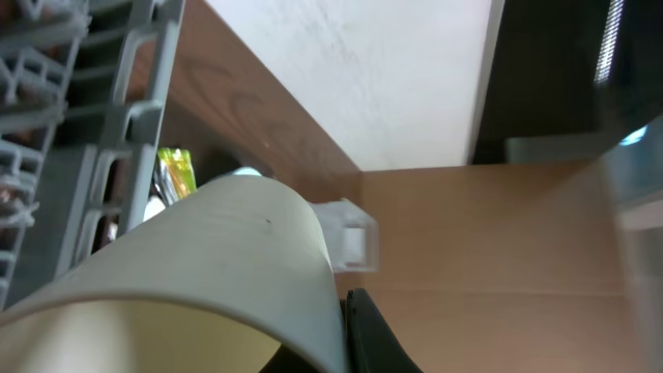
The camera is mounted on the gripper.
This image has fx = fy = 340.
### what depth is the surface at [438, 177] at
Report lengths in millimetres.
1174 mm

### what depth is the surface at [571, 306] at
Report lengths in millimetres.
990 mm

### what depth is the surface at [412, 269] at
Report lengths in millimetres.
1128 mm

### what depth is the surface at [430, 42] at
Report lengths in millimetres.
516 mm

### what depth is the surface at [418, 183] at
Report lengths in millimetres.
1187 mm

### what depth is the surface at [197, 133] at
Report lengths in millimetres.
403 mm

